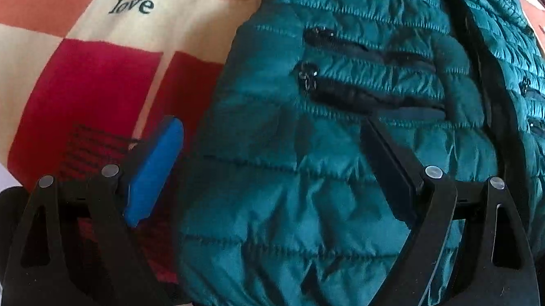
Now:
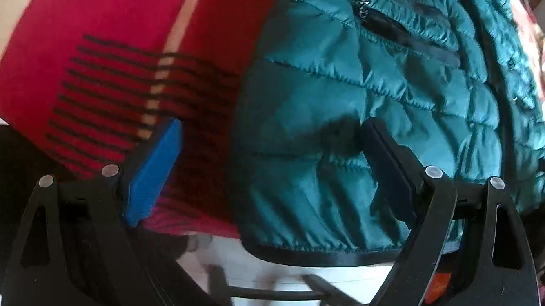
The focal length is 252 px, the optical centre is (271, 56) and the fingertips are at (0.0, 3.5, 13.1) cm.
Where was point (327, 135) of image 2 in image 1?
[250, 221]
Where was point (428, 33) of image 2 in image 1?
[402, 88]
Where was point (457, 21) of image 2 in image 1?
[443, 61]
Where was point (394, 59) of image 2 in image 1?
[346, 133]
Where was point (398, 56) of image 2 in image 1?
[352, 128]
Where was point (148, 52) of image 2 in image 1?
[120, 138]
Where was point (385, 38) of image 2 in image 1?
[338, 110]
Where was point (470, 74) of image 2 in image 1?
[458, 124]
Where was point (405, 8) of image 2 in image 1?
[371, 64]
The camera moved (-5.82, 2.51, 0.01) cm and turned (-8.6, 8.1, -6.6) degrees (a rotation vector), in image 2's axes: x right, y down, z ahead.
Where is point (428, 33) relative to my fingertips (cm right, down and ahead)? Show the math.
In image 1: (402, 88)
Lens distortion: too large to triangulate
Depth ~ 16.8 cm
Right of the camera ~ 12.3 cm
Down from the camera ~ -1.8 cm
From the fingertips = (right, down, depth) - fingertips = (12.3, -1.8, 16.8) - (0.0, 3.5, 13.1) = (12.3, -5.3, 3.7) cm
Would the fingertips close on that exact spot? no
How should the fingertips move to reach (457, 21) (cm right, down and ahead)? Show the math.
In image 1: (443, 61)
Lens distortion: too large to triangulate
Depth ~ 18.9 cm
Right of the camera ~ 17.7 cm
Down from the camera ~ -3.3 cm
From the fingertips = (right, down, depth) - fingertips = (17.7, -3.3, 18.9) - (0.0, 3.5, 13.1) = (17.7, -6.8, 5.8) cm
Would the fingertips close on that exact spot? no
